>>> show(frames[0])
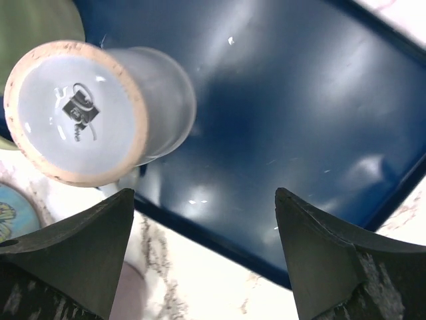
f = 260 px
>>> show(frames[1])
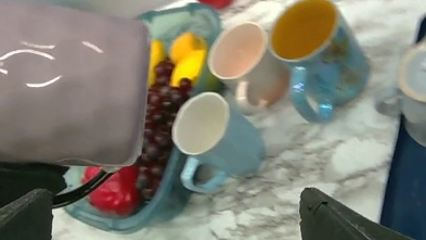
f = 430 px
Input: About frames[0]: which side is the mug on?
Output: left
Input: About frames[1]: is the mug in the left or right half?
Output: right
